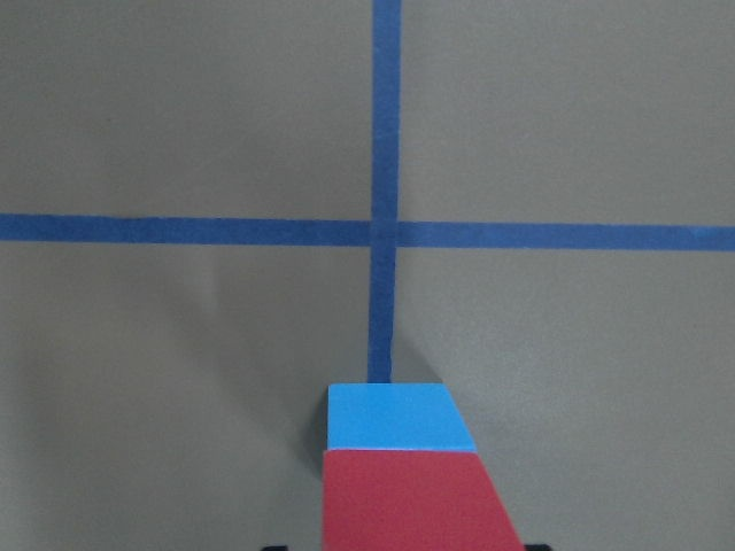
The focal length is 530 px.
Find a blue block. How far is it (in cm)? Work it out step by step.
Location: (392, 416)
Endpoints: (329, 415), (461, 417)
Apparent size = sqrt((461 - 329)^2 + (417 - 415)^2) = 132 px
True size: about 4.7 cm
Depth = focal length * true size / apparent size = 530 * 4.7 / 132 = 18.9 cm
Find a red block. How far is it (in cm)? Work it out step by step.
Location: (388, 499)
Endpoints: (324, 500), (500, 500)
Apparent size = 500 - 324 = 176 px
True size: about 4.9 cm
Depth = focal length * true size / apparent size = 530 * 4.9 / 176 = 14.8 cm
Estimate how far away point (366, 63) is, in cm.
19.0
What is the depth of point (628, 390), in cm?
22.7
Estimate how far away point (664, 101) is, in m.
0.200
